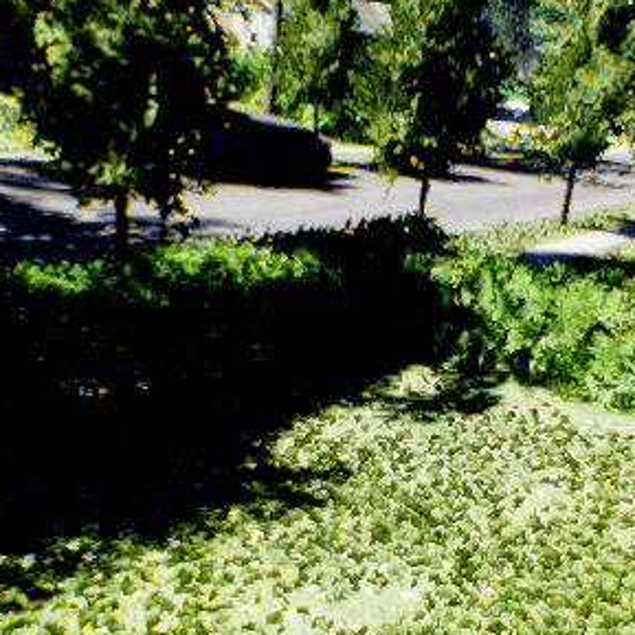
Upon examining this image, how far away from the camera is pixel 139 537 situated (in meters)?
6.01

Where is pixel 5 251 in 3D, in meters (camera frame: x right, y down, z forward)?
(-5.60, -1.02, 14.63)

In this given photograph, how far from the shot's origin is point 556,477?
674 centimetres

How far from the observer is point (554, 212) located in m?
25.3

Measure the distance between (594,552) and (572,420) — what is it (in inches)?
116

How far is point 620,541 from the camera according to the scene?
5.63m

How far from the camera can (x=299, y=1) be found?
2772 centimetres

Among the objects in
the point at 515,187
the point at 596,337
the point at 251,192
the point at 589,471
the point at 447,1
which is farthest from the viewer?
the point at 515,187

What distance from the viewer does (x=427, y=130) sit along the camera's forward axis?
14.8 metres

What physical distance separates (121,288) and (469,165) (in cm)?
2907

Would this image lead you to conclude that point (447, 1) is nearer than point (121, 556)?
No

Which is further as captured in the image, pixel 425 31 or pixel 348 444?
pixel 425 31

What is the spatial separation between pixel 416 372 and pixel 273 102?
30852 millimetres

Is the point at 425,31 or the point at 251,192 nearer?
the point at 425,31

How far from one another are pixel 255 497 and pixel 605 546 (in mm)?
3240

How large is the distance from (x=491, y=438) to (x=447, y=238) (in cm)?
479

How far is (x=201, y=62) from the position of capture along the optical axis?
9.37m

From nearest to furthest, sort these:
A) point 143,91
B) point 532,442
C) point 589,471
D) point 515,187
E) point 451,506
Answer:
point 451,506 → point 589,471 → point 532,442 → point 143,91 → point 515,187

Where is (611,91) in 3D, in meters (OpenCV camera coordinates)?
(8.27, -6.14, 19.86)

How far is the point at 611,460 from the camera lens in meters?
7.07

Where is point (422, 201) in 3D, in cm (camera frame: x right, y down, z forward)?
(246, -247, 1622)

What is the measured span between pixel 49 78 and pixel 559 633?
870 centimetres

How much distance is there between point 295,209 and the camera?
2087 centimetres
